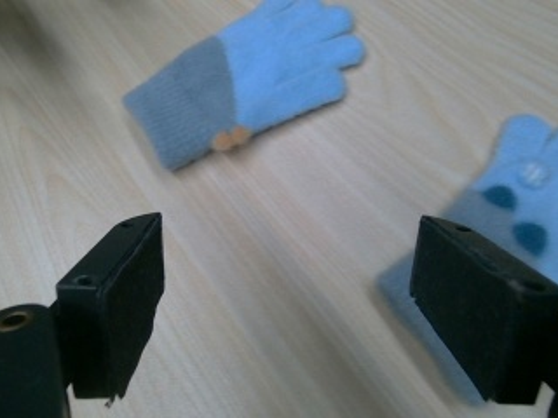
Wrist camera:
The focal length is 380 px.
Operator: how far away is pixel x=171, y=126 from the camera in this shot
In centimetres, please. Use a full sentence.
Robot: The camera is separated from pixel x=171, y=126 by 18.7 cm.
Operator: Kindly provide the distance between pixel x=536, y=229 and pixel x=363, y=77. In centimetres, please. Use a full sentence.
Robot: The real-world distance between pixel x=536, y=229 and pixel x=363, y=77 is approximately 11.1 cm.
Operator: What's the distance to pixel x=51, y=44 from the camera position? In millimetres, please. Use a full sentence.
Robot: From the viewpoint of this photo, pixel x=51, y=44 is 241 mm away.
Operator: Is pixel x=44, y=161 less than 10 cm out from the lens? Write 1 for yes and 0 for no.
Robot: 0
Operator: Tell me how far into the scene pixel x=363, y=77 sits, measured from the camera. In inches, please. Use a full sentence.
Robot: The distance from the camera to pixel x=363, y=77 is 8.3 in.
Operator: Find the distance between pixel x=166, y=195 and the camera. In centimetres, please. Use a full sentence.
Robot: Measured from the camera, pixel x=166, y=195 is 19.1 cm away.
